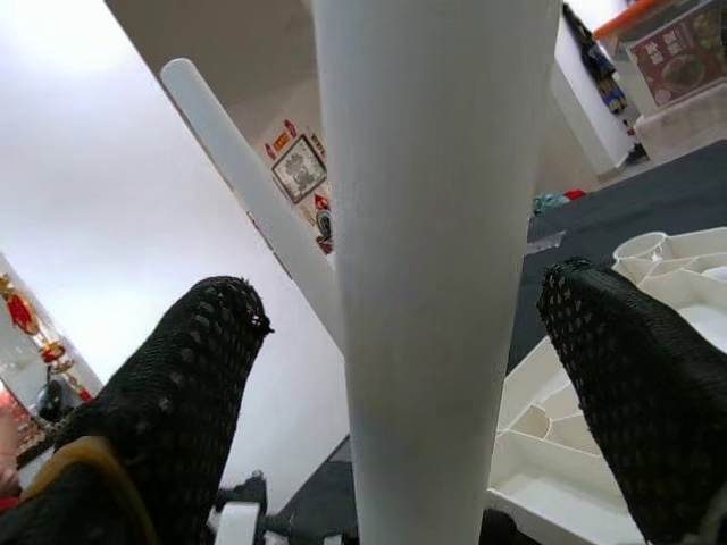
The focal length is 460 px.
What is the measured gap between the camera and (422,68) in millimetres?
65

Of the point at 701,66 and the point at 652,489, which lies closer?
the point at 652,489

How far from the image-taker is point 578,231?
0.726 meters

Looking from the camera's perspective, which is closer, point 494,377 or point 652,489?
point 652,489

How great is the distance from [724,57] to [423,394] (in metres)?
1.216

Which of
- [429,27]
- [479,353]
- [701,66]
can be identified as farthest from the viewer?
[701,66]

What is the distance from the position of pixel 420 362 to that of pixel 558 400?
1.054 ft

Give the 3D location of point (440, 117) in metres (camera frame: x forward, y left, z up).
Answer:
(0.067, -0.011, 0.022)

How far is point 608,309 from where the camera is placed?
0.249ft

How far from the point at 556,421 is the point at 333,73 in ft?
1.053

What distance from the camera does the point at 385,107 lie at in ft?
0.222

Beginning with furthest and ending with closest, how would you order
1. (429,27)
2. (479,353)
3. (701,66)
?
(701,66), (479,353), (429,27)

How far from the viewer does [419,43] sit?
0.064m

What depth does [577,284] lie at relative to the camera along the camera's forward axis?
85 millimetres

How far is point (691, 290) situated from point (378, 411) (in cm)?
41.1

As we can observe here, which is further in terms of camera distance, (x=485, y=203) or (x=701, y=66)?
(x=701, y=66)

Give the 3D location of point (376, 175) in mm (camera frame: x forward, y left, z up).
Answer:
(72, -2, 14)

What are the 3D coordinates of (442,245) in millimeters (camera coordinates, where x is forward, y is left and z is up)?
(75, -13, 3)

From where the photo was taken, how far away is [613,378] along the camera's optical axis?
0.241 ft

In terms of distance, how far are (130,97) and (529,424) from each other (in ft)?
2.881

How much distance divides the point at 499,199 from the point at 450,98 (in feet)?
0.061

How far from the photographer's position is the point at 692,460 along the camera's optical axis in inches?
2.31

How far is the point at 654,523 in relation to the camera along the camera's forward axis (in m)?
0.066
